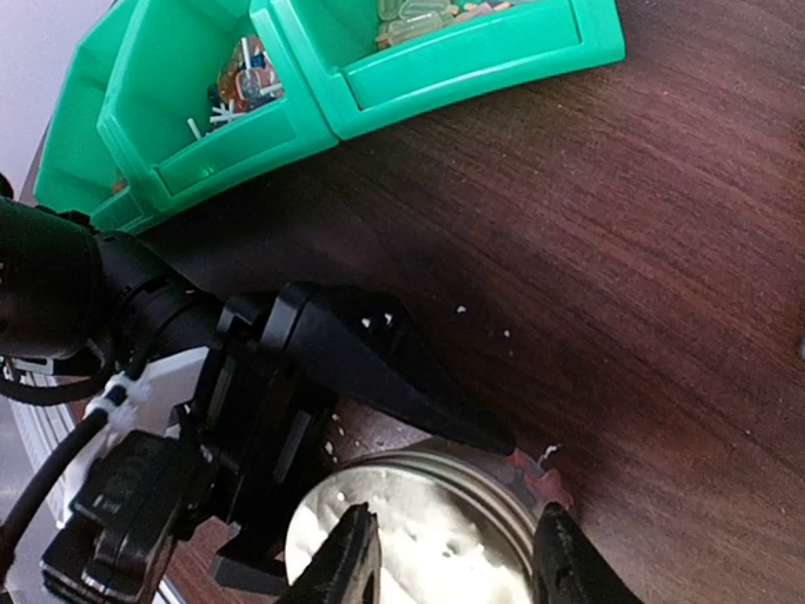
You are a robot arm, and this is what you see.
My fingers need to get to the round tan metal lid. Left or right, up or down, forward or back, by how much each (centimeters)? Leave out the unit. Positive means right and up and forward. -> (-0.2, -2.1, 0.5)
